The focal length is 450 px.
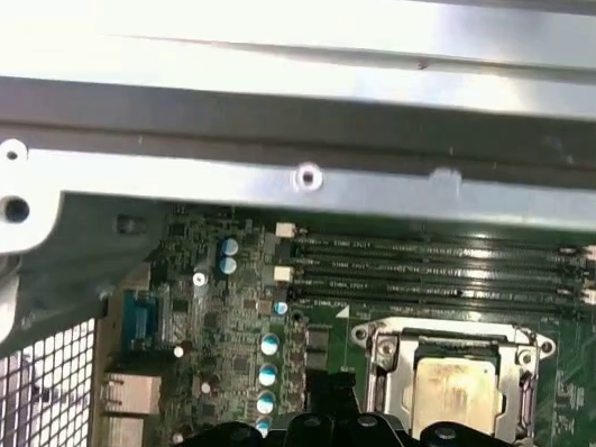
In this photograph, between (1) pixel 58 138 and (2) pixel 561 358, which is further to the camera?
(2) pixel 561 358

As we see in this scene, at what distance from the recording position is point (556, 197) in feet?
0.24

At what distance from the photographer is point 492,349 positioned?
0.22 meters

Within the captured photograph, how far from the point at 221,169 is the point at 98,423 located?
0.552 ft

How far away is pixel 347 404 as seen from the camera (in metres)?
0.13

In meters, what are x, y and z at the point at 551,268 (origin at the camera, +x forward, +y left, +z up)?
(0.219, -0.126, -0.023)

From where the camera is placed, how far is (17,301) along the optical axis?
92 millimetres

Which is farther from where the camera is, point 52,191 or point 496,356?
point 496,356

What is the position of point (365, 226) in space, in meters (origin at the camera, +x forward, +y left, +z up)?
(0.221, -0.033, -0.001)

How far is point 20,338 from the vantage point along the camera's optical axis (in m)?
0.13

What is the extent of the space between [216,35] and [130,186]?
19.8 centimetres

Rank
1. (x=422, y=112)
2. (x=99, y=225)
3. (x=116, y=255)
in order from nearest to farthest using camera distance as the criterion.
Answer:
(x=422, y=112) < (x=99, y=225) < (x=116, y=255)

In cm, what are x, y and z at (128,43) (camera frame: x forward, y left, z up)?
(24.5, 9.4, 10.0)

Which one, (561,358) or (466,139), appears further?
(561,358)

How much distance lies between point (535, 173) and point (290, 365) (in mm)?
174

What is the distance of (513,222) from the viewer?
0.07 m

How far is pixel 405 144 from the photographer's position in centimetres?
7.3

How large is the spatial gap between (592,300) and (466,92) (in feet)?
0.41

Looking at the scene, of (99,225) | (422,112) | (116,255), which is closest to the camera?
(422,112)

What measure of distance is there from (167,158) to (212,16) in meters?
0.20

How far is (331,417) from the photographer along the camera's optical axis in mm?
120

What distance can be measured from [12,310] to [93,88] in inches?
2.00

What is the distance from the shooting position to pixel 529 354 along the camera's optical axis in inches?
8.51
